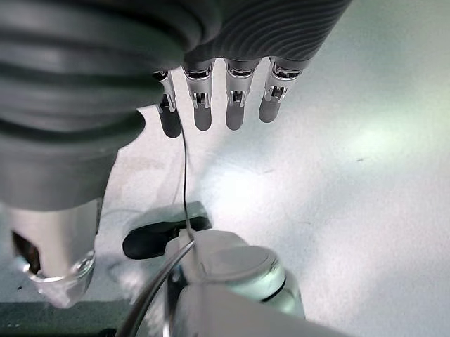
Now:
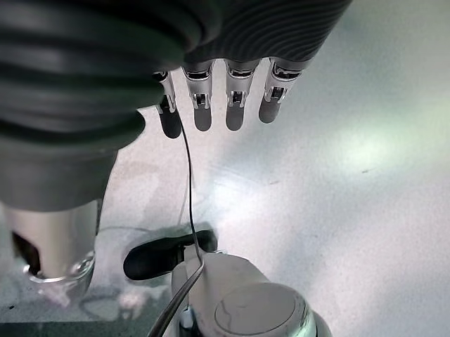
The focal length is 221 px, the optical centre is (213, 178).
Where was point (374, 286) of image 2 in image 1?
[366, 271]
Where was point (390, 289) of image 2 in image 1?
[382, 275]
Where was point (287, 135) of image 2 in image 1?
[282, 125]
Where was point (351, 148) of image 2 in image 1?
[347, 137]
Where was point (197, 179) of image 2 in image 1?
[193, 168]
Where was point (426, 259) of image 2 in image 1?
[419, 246]
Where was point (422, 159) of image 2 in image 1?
[419, 147]
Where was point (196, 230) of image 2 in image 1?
[191, 215]
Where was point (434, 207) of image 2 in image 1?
[430, 196]
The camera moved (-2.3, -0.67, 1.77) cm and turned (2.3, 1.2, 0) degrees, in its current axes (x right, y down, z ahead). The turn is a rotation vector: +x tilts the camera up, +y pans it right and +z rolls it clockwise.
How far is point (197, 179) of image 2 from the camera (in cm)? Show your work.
In image 1: (193, 168)
Lens distortion: small
Corrected for the turn = (193, 168) rotated by (-2.3, -1.2, 0) degrees = (188, 177)
Shift in x = 188 − 197 = -9 px, too small to triangulate
Estimated depth ≈ 55.2 cm
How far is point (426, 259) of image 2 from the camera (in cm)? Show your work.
In image 1: (419, 246)
Lens distortion: small
Corrected for the turn = (419, 246) rotated by (-2.3, -1.2, 0) degrees = (413, 254)
Shift in x = 413 − 426 = -13 px
Pixels from centre = 413 − 213 = 200 px
Depth = (focal length × move right − pixels from centre × move ahead) ÷ shift = (221 × (-2.3) − 200 × 1.77) ÷ (-13) = (-508.3 − 354) ÷ (-13) = -862.3 ÷ (-13) = 66.3 cm
